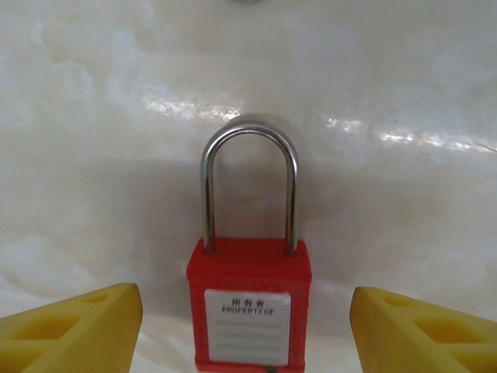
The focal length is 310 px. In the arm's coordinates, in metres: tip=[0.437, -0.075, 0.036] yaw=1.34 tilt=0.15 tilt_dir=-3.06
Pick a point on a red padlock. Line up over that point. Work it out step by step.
Red padlock: at (248, 303)
Where the gripper would land: (246, 299)
Offset right in the picture ~ 0.000 m
Offset up in the picture ~ -0.002 m
Picture right, in the arm's axes = (cos(yaw), sin(yaw)) = (cos(1.34), sin(1.34)) = (0.229, 0.973)
Picture up, in the arm's axes = (-sin(yaw), cos(yaw)) = (-0.973, 0.229)
Move = offset right * picture right + offset up * picture up = 0.000 * (0.229, 0.973) + (-0.002) * (-0.973, 0.229) = (0.002, 0.000) m
Goal = tip + move = (0.437, -0.075) + (0.002, 0.000) = (0.439, -0.075) m
Length of the move = sqrt(0.002**2 + 0.000**2) = 0.002 m
Lined up already (within 0.02 m)? 0.002 < 0.02, so yes
